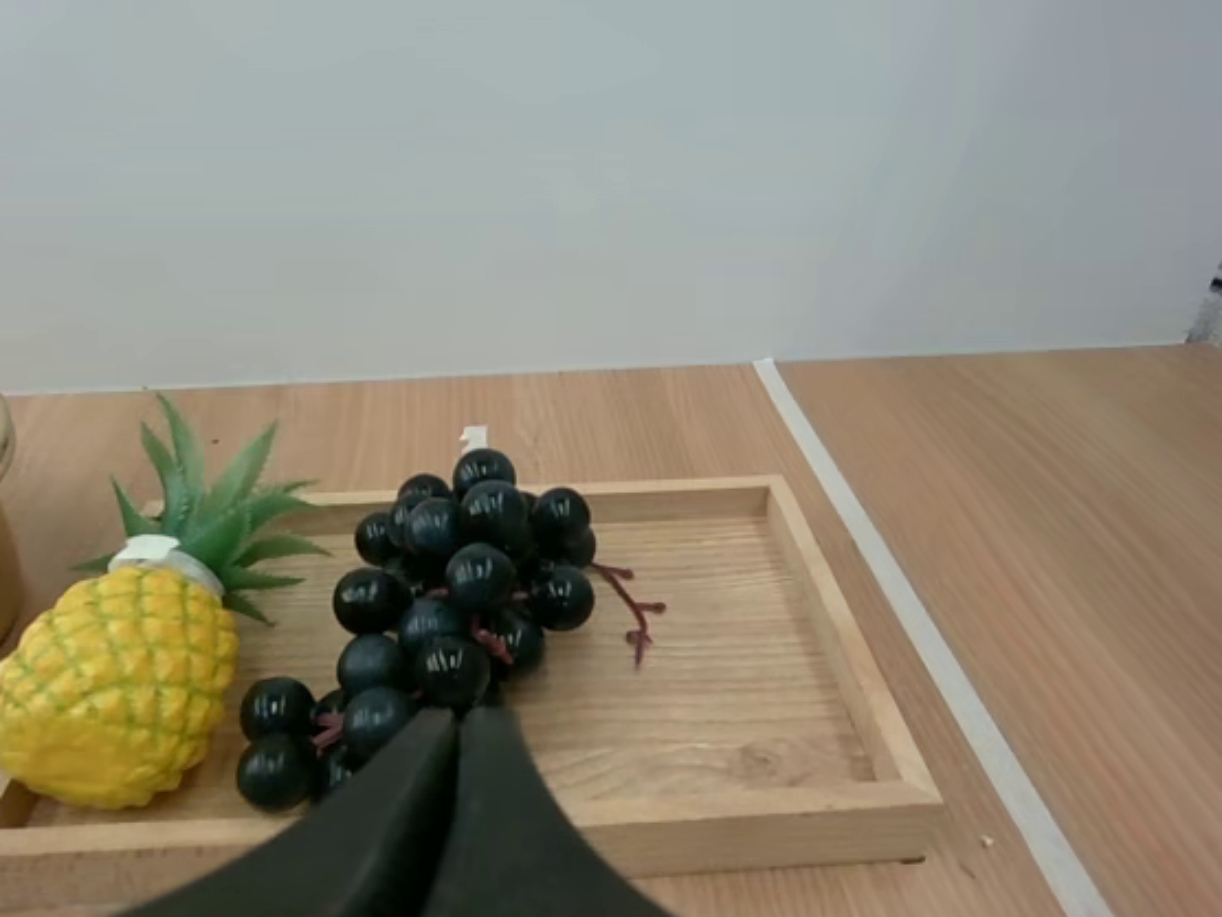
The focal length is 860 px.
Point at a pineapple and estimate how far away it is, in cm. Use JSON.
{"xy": [104, 702], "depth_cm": 21.5}
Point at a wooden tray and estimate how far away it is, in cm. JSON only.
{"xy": [754, 748], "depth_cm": 25.9}
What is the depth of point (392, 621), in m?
0.257
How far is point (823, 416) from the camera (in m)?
0.438
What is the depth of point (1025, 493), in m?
0.380
